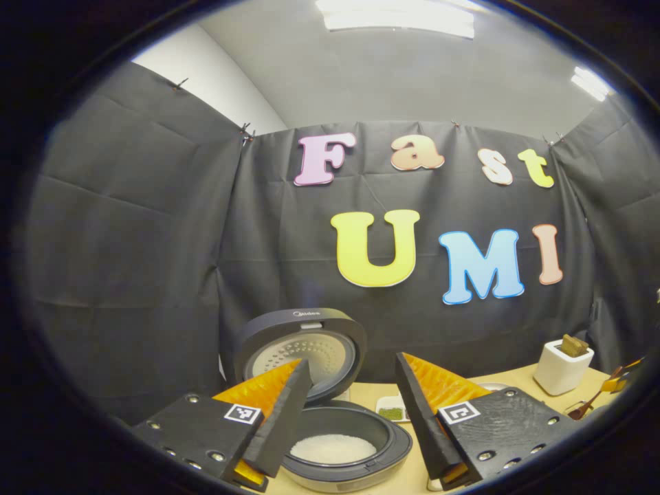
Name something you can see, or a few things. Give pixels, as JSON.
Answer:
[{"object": "dark round rice cooker", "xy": [386, 440]}]

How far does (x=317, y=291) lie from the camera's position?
2.735ft

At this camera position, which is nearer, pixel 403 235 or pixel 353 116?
pixel 403 235

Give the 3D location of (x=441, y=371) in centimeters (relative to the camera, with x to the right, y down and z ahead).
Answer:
(7.0, 9.3, 10.9)

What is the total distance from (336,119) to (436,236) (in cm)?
262.2

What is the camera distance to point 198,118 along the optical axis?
780 millimetres

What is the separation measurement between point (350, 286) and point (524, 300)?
75.7 cm

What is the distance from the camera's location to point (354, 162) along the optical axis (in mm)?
959

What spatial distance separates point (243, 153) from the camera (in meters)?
1.130

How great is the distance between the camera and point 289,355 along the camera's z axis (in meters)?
0.318

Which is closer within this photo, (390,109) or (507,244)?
(507,244)

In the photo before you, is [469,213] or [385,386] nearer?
[385,386]

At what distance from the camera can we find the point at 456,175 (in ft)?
2.713

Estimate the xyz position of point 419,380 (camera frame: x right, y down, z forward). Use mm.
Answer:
(52, 94, 104)

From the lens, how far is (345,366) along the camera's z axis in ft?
1.184

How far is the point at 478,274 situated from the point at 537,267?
33.4cm

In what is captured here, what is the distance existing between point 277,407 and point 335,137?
1.198 m

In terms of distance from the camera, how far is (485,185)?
784 mm
